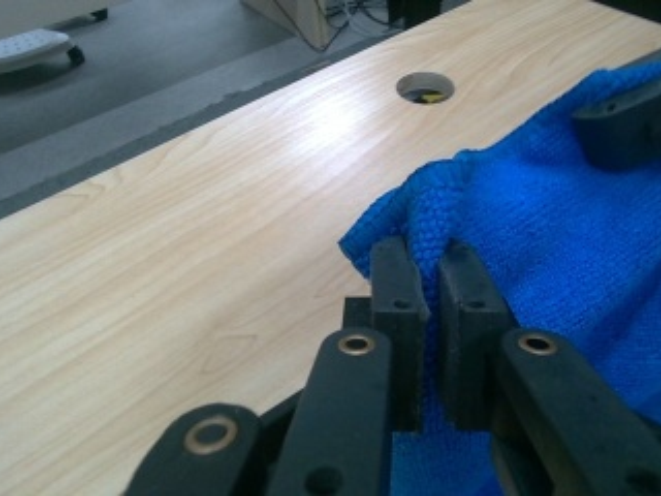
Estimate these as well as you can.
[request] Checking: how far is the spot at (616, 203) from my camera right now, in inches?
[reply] About 5.0 in.
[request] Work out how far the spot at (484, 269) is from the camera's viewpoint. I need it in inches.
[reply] Depth: 3.3 in.
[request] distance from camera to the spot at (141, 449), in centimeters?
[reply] 21.0 cm, roughly.
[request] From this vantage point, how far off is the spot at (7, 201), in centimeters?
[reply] Roughly 120.9 cm.
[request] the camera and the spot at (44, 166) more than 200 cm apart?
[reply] No.
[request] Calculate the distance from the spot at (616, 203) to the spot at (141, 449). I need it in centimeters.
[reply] They're about 21.7 cm apart.
